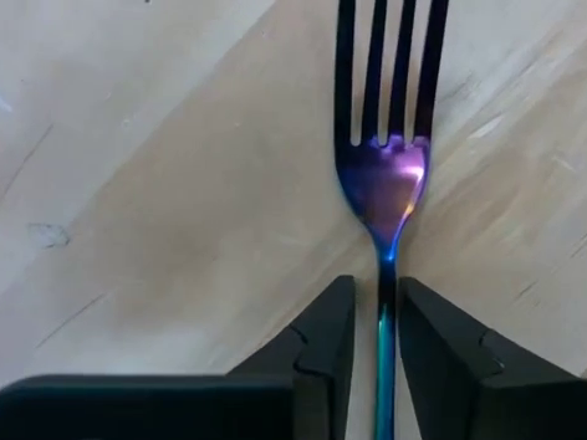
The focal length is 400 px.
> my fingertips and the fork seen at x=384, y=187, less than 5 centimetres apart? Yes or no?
yes
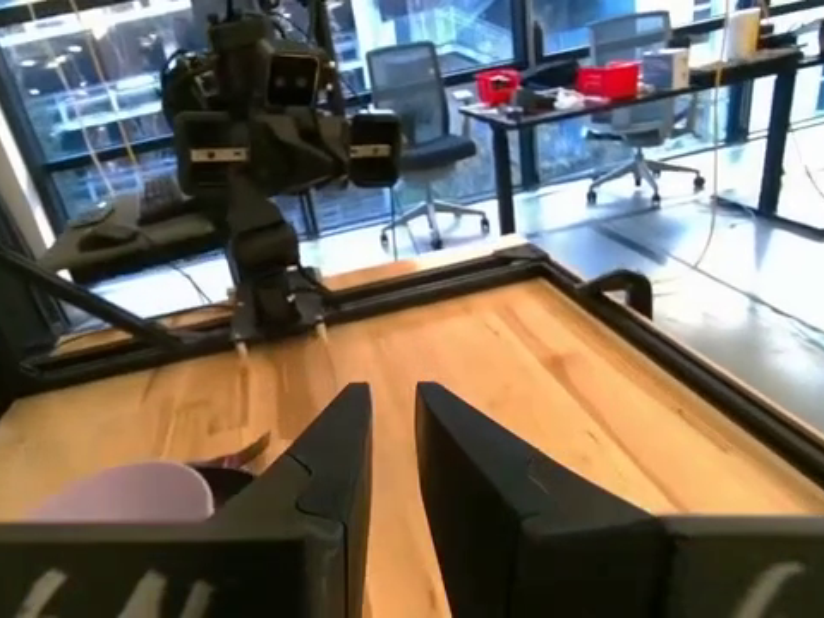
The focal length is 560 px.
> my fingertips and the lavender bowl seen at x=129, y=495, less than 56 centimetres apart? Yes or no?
yes
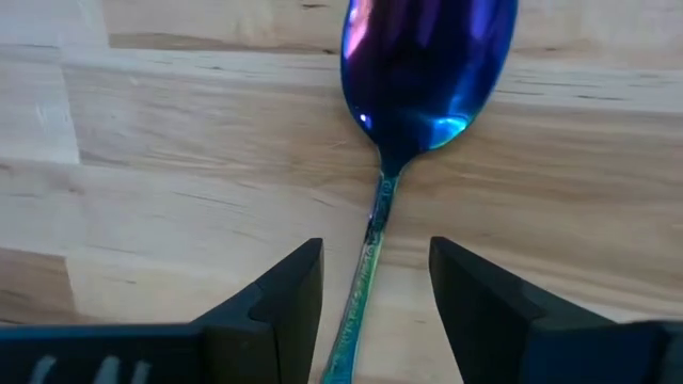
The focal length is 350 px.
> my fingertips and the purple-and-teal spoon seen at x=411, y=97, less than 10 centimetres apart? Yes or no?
yes
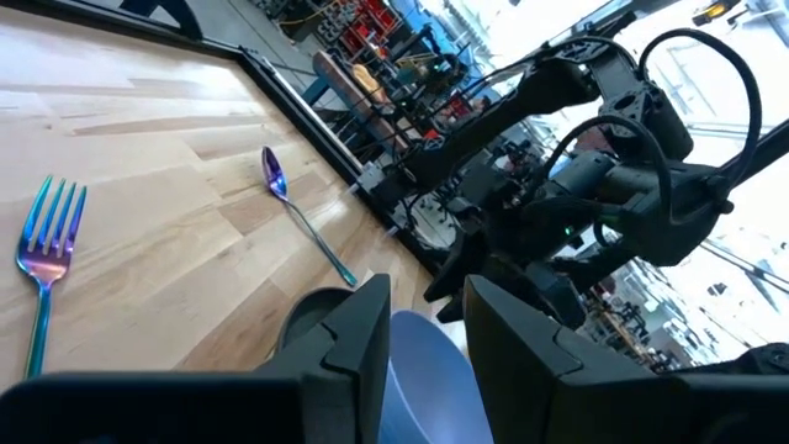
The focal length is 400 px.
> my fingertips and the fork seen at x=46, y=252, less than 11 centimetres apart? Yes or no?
no
